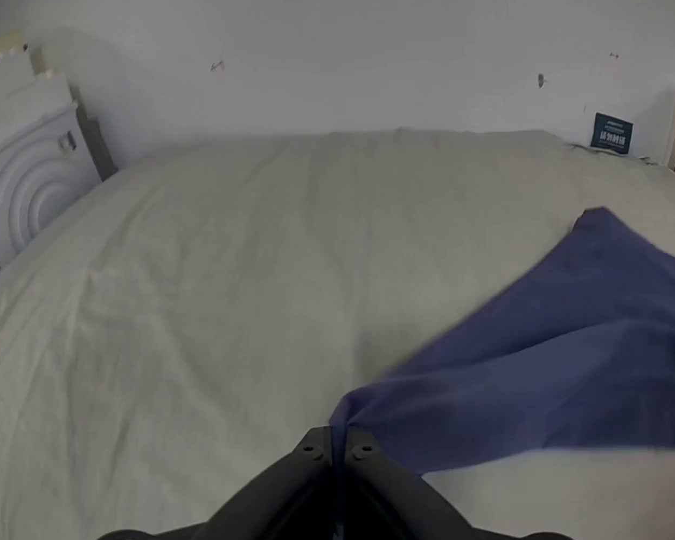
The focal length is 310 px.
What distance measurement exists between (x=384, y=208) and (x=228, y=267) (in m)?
0.220

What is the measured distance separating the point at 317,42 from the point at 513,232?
0.775 meters

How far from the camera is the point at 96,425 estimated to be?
0.194 m

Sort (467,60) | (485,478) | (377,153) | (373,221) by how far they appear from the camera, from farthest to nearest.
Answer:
(467,60) → (377,153) → (373,221) → (485,478)

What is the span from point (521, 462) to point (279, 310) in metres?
0.240

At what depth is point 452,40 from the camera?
668 mm

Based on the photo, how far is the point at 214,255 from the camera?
0.365 meters

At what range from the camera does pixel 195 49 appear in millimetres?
761

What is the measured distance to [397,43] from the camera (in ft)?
2.314

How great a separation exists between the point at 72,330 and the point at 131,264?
5.09 inches

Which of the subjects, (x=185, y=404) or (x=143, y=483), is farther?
(x=185, y=404)

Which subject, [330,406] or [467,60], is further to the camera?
[467,60]

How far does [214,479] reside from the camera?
0.166 m

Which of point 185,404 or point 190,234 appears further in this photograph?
point 190,234

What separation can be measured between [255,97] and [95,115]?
757 mm

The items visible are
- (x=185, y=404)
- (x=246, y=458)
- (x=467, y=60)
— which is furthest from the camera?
(x=467, y=60)

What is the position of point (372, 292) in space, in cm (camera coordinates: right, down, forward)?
(3.3, 2.1, 28.9)

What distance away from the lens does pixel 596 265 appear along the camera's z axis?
264 millimetres

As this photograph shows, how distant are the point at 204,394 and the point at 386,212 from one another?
1.021ft

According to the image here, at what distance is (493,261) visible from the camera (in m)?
0.309

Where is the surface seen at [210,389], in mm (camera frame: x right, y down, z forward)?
(-105, 96, 223)

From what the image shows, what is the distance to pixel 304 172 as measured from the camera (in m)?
0.553

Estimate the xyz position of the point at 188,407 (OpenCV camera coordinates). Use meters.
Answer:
(-0.121, 0.109, 0.210)
